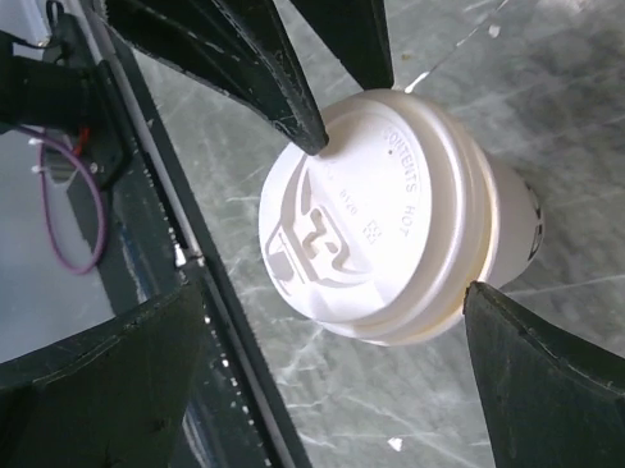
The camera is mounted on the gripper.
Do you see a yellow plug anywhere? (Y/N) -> N
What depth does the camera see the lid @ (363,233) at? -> Roughly 16.6 centimeters
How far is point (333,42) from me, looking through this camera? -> Roughly 18.5 centimeters
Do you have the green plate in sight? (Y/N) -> N
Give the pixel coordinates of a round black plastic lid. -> Not in frame
